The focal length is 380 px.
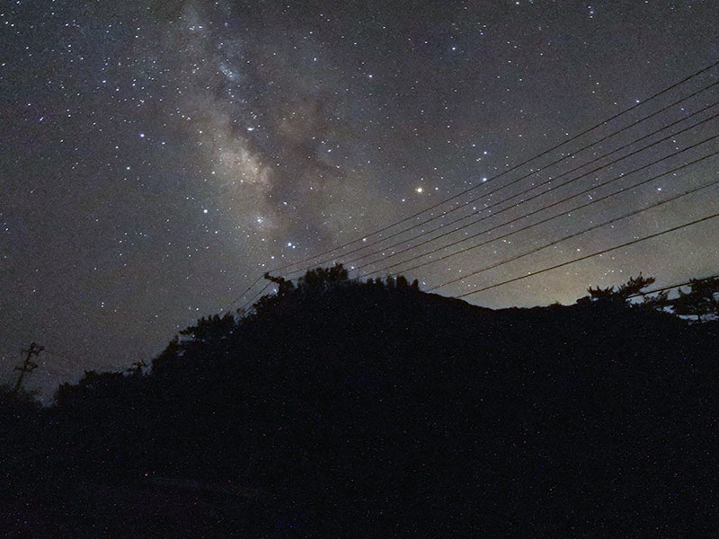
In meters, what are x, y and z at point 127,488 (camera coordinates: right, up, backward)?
(-7.96, -7.53, -12.84)

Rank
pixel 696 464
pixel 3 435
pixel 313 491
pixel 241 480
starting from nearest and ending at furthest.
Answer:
pixel 696 464 → pixel 313 491 → pixel 241 480 → pixel 3 435

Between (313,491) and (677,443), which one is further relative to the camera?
(313,491)

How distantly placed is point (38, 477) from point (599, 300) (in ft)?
68.0

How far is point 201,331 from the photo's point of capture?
88.3 feet

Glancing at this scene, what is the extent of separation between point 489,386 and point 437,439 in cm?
236

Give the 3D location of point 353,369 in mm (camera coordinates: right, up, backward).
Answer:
(-231, -3779, -14112)

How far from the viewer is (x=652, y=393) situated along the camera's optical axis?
1033 centimetres

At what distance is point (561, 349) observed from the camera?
1235cm

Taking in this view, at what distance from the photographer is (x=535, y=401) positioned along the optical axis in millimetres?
11031

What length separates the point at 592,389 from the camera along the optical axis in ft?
35.5

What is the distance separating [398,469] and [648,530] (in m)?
5.69

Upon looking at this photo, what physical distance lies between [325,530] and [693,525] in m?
8.11

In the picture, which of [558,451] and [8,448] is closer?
[558,451]

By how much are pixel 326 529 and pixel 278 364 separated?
857cm

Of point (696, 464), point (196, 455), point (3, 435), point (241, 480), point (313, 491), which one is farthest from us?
point (3, 435)

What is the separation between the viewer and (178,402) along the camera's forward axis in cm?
2094

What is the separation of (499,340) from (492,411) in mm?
2916

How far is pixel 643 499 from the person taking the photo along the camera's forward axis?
865 centimetres

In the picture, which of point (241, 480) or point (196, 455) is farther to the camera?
point (196, 455)

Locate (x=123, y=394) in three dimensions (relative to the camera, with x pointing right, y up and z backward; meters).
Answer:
(-16.21, -8.68, -25.77)

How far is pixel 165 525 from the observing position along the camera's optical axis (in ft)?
28.9

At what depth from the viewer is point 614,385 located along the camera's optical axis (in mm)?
10715
